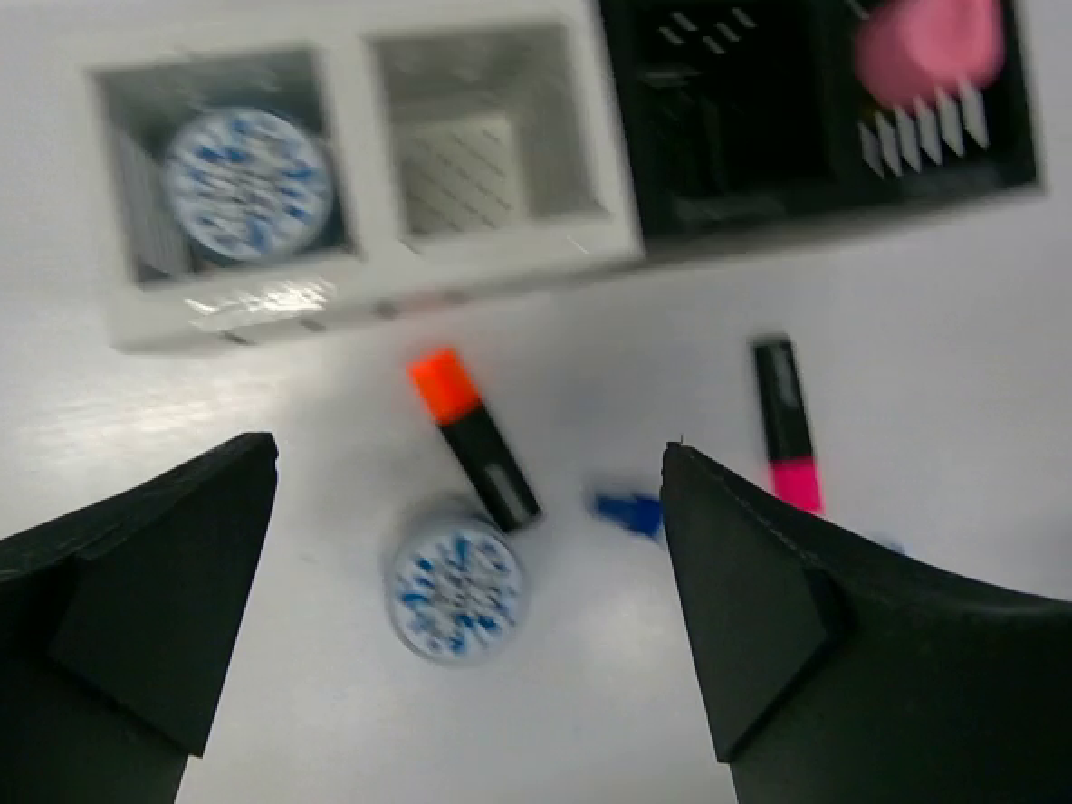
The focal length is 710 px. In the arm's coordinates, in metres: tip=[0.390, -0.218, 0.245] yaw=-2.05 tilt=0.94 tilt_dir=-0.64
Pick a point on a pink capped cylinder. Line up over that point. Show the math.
Pink capped cylinder: at (931, 35)
Going straight down, the gripper lands at: (388, 426)
Error right in the image ≈ 0.193 m
Error up in the image ≈ 0.153 m
Image right, in the arm's axes = (cos(yaw), sin(yaw)) = (cos(-2.05), sin(-2.05)) = (-0.461, -0.887)
Image up, in the arm's axes = (-sin(yaw), cos(yaw)) = (0.887, -0.461)
Move = error right * image right + error up * image up = 0.193 * (-0.461, -0.887) + 0.153 * (0.887, -0.461) = (0.047, -0.242) m
Target = tip + move = (0.390, -0.218) + (0.047, -0.242) = (0.437, -0.460) m
Length of the move = sqrt(0.047^2 + (-0.242)^2) = 0.247 m
Lined up to begin with (within 0.02 m)? 0.247 >= 0.02, so no
